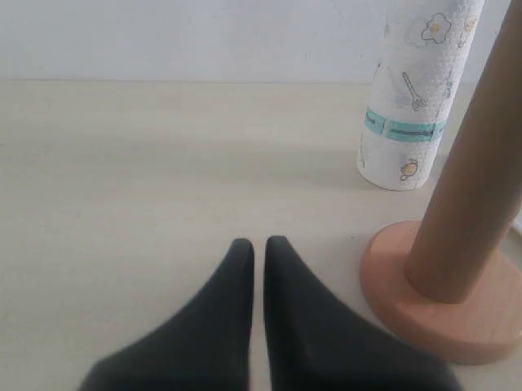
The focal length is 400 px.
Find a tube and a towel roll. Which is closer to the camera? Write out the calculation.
Tube: pixel (473, 171), depth ≈ 24.7 cm
Towel roll: pixel (412, 107), depth ≈ 38.8 cm
Depths: 24.7 < 38.8
Closer: tube
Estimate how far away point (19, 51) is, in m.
0.611
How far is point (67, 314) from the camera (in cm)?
30.2
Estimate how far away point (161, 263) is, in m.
0.344
